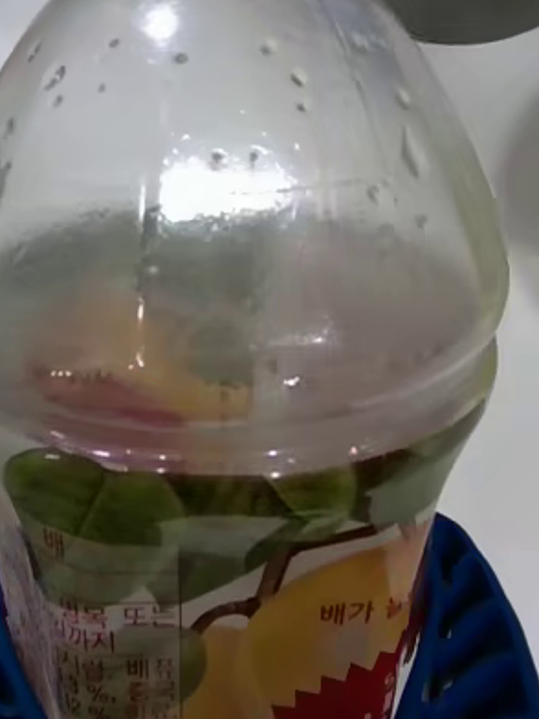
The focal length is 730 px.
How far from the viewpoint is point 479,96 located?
0.408m

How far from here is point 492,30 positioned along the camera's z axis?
1.357 feet

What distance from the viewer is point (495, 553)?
0.323 m

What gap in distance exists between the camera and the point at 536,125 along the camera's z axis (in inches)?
15.60

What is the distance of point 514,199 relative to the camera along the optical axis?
15.07 inches

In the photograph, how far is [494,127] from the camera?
1.310ft
